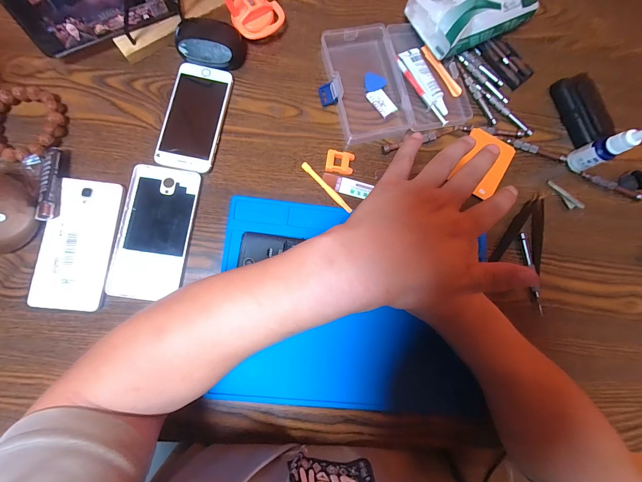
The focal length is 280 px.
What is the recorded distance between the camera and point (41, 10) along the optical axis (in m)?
0.299

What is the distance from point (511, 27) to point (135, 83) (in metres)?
0.510

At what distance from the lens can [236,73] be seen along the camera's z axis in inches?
14.28

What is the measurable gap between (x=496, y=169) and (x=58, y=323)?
0.554 m

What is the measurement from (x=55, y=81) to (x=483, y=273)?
511 mm

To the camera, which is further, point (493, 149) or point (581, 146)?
point (581, 146)

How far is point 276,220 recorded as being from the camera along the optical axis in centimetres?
34.1

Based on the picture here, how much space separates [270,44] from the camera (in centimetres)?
37.7

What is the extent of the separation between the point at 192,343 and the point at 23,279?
266 millimetres

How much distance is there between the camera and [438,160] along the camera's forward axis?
246 mm

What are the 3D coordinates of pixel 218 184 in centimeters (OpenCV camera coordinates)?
(-12.4, -6.8, 34.2)

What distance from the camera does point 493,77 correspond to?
39.2cm

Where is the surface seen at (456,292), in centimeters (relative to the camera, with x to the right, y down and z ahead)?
(10.2, 3.9, 21.2)

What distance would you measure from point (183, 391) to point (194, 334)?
5.0cm

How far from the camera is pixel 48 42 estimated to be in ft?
1.042

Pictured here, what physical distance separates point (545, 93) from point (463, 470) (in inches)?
29.79

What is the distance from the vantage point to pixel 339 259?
0.189m

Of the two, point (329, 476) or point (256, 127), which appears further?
point (256, 127)

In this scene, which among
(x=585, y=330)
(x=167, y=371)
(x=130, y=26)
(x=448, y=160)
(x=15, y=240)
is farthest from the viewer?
(x=585, y=330)

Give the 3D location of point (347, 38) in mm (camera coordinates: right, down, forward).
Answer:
(35, -270, 376)

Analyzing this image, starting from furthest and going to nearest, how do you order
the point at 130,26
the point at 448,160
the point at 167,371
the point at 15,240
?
the point at 130,26 → the point at 15,240 → the point at 448,160 → the point at 167,371

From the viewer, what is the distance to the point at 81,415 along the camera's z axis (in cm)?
19.0

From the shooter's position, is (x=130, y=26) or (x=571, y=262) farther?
(x=571, y=262)
